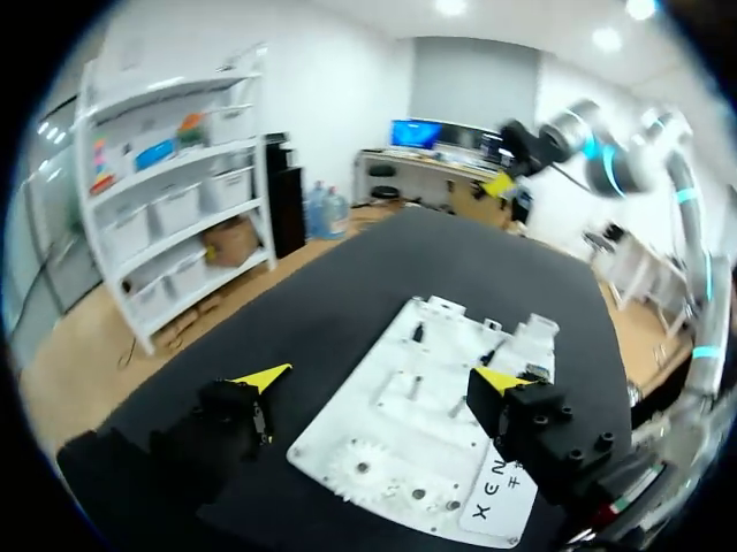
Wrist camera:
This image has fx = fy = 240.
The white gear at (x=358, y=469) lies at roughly 149 millimetres from the camera.
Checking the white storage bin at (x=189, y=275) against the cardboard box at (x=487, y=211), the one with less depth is the white storage bin.
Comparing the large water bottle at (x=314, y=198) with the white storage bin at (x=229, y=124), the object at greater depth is the large water bottle.
